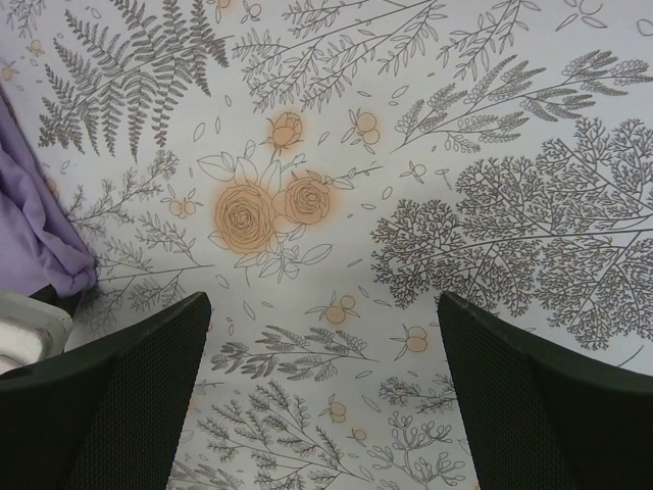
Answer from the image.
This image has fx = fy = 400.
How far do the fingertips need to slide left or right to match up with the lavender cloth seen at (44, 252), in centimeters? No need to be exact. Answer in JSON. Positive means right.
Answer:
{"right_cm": -18}
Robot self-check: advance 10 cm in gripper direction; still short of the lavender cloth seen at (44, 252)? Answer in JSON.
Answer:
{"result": false}
